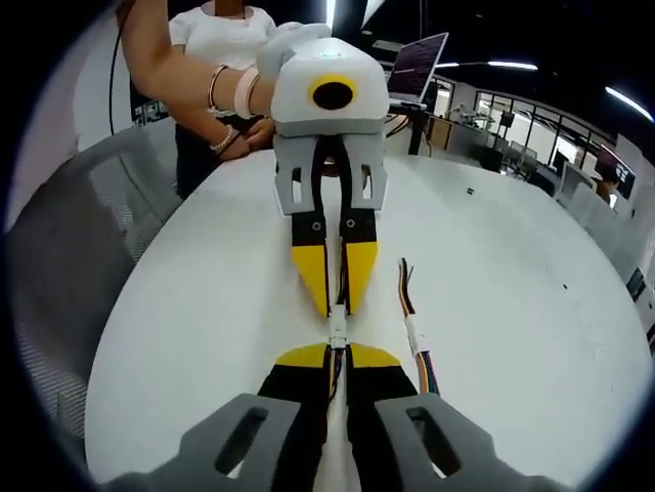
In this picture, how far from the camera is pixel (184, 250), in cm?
20.5 centimetres.
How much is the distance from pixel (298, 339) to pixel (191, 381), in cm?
8.8 centimetres.
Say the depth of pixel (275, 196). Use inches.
12.0 inches.
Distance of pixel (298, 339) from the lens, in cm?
14.3 centimetres.
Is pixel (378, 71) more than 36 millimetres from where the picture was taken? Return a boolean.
True
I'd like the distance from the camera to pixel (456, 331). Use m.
0.149 metres.
